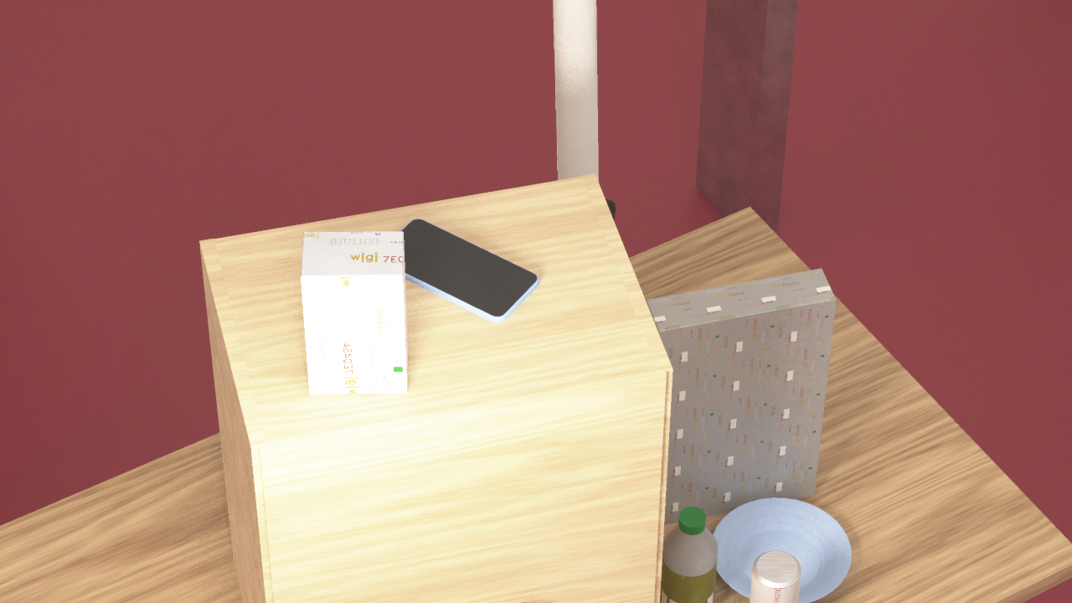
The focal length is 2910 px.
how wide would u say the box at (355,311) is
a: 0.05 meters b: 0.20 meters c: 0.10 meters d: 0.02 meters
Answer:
c
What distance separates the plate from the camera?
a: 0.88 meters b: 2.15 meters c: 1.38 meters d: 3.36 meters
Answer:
d
